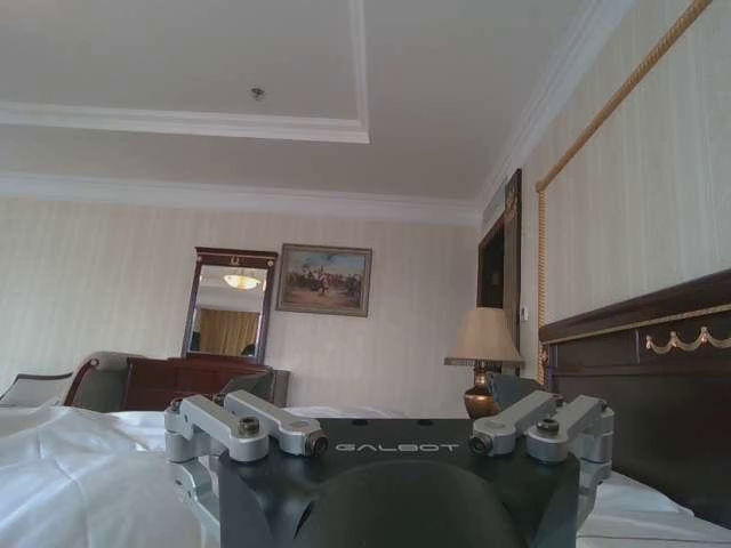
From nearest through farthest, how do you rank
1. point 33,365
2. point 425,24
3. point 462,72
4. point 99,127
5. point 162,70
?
point 425,24, point 462,72, point 162,70, point 99,127, point 33,365

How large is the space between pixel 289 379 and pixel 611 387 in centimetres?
279.8

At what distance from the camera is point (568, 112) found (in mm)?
2137

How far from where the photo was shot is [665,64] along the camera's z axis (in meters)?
1.382

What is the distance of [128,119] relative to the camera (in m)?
3.262

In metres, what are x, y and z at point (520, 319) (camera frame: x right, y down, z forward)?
(0.946, 0.251, 2.662)

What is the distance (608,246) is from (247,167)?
2917 mm

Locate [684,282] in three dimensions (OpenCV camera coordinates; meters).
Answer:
(0.817, 0.014, 1.122)

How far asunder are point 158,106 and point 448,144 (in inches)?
81.29

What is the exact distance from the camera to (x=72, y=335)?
3.964 meters

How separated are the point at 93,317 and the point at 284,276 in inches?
69.61

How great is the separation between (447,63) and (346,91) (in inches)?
28.88

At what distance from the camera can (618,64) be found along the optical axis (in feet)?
5.483

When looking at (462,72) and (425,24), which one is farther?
(462,72)

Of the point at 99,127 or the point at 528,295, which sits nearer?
the point at 528,295

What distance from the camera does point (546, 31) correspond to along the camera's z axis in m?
2.070

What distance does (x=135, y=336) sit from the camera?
3943mm

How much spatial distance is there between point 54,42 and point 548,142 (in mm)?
2868

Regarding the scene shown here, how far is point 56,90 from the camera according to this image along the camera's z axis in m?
3.055

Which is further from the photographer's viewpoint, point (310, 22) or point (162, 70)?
point (162, 70)

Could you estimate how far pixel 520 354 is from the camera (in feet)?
8.503

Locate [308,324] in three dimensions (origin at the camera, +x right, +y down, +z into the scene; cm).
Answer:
(-45.5, 41.8, 391.3)

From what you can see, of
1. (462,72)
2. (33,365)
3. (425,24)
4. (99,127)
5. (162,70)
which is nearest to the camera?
(425,24)
